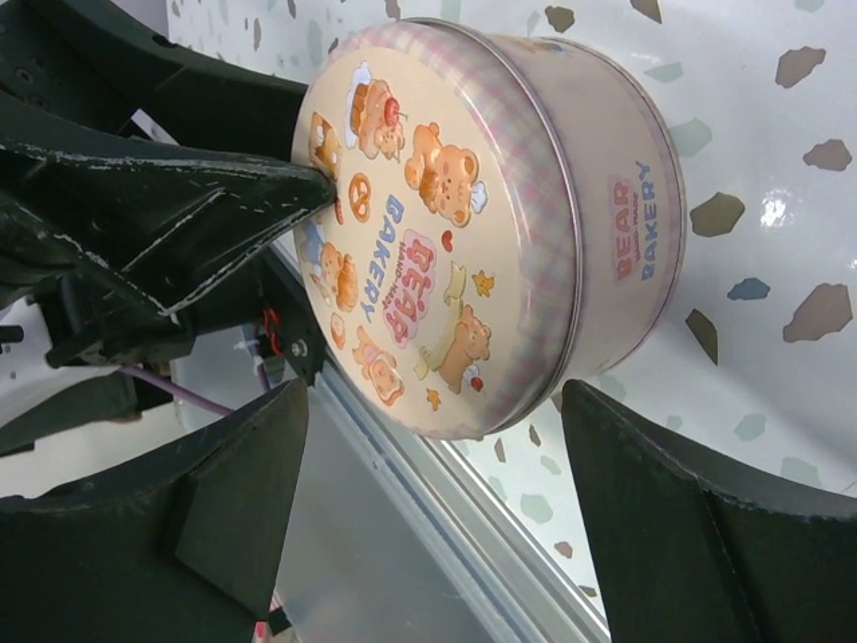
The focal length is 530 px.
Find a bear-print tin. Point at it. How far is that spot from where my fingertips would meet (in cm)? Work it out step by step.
Where the fingertips would meet: pixel (434, 393), depth ≈ 14.9 cm
Bear-print tin: pixel (492, 257), depth ≈ 13.3 cm
Ahead = object depth - fingertip depth = 13.3 - 14.9 = -1.6 cm
Right of the fingertips ≈ 1.5 cm
Down from the fingertips ≈ -3.6 cm
Straight-line distance = √(ahead² + right² + down²) = √((-1.6)² + 1.5² + (-3.6)²) = 4.2 cm
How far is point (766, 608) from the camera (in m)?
0.06
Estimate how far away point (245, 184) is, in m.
0.17
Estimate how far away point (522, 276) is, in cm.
12.8
